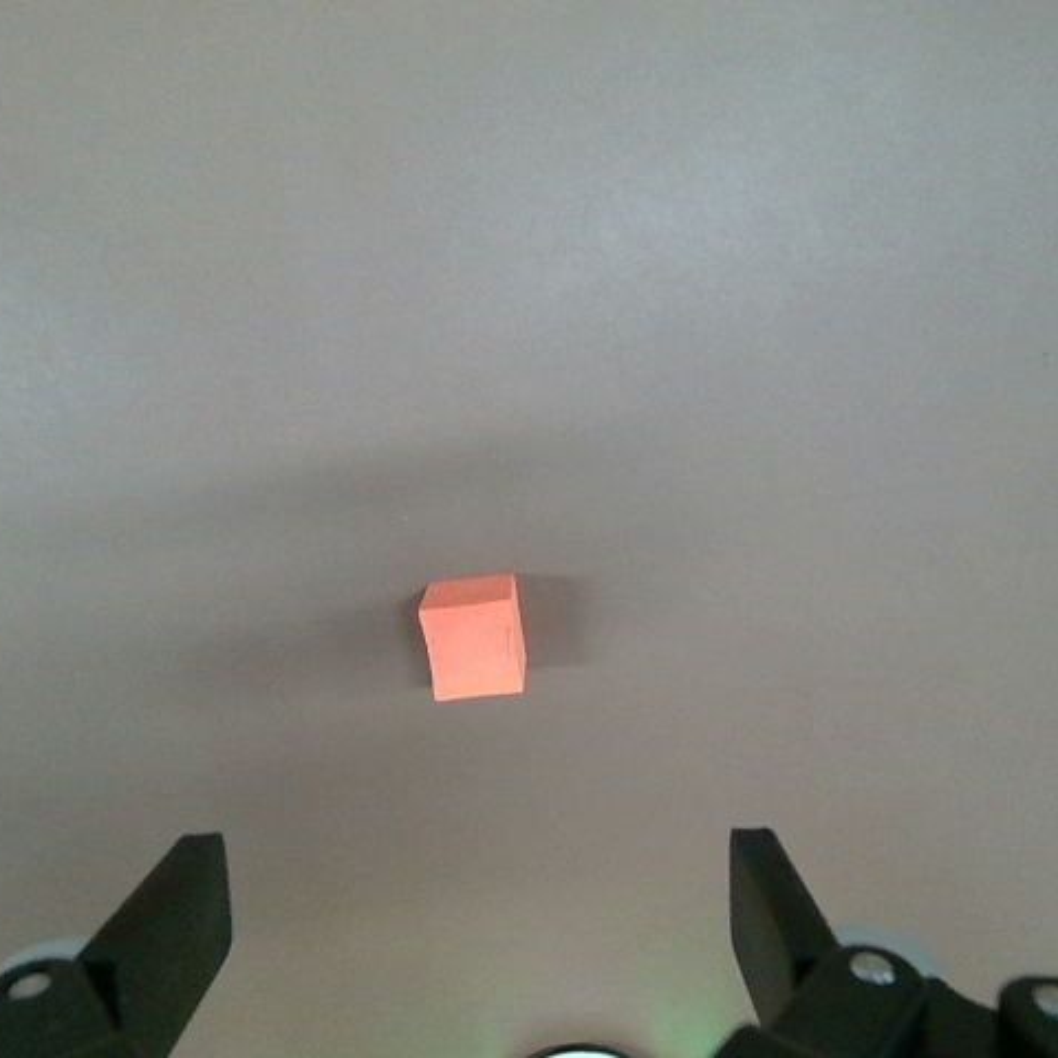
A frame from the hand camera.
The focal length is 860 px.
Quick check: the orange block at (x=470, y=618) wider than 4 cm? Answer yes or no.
Yes.
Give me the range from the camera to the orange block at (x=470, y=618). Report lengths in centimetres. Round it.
54
